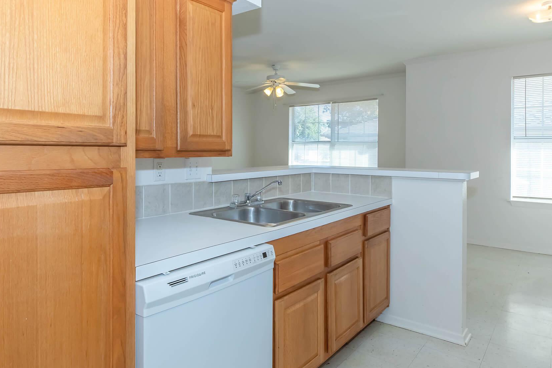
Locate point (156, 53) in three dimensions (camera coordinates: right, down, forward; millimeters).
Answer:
(-492, -538, 1556)

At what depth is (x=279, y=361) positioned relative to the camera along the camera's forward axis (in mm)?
1887

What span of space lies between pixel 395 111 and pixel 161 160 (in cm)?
544

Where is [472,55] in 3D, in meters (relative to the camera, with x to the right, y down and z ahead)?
(2.58, -1.71, 5.20)

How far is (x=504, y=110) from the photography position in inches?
200

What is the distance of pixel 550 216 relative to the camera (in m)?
4.92

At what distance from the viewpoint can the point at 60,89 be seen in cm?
90

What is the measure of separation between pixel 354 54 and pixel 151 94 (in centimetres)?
426

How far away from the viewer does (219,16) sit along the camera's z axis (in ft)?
6.04

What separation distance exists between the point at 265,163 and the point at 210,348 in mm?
7112

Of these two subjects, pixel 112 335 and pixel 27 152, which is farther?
pixel 112 335

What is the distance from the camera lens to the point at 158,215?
83.5 inches

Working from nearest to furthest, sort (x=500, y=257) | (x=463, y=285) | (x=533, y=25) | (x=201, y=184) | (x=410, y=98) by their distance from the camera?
(x=201, y=184) → (x=463, y=285) → (x=533, y=25) → (x=500, y=257) → (x=410, y=98)

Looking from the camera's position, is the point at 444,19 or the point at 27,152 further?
the point at 444,19

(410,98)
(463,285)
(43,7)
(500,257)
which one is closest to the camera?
(43,7)

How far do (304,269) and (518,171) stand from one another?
426 centimetres

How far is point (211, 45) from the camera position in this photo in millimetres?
1813

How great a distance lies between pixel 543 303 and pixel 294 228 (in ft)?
8.98

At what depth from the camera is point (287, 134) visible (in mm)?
8013

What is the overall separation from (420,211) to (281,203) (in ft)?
3.31

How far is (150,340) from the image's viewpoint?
1256 millimetres

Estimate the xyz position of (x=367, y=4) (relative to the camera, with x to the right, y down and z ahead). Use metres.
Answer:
(0.80, -1.60, 3.41)

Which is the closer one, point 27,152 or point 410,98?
point 27,152
